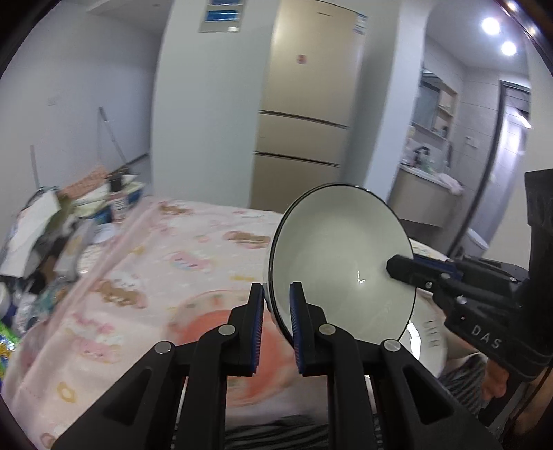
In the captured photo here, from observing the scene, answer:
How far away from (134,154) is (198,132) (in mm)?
2107

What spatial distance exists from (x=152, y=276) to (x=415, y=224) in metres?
2.557

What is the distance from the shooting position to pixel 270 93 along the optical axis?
0.980m

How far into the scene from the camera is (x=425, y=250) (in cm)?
45.5

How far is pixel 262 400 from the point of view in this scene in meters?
0.166

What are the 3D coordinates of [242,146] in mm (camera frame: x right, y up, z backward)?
(-280, 709, -1630)

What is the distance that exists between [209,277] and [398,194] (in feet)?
5.306

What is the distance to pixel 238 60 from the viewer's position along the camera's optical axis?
1.215m

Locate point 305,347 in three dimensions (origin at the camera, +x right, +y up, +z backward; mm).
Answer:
(11, -43, -72)

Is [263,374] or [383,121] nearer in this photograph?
[263,374]

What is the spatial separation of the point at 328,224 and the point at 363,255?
0.038 metres

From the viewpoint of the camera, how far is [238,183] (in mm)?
1805

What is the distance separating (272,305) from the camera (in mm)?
103

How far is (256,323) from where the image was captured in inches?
3.36

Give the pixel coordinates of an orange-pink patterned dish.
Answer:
[202, 326]

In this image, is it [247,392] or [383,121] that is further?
[383,121]

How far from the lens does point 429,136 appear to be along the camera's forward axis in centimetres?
153.8

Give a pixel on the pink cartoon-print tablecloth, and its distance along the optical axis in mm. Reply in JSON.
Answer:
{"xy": [155, 273], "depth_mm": 286}

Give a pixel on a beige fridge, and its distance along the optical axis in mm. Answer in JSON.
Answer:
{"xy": [307, 113], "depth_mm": 1050}

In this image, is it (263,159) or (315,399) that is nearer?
(315,399)
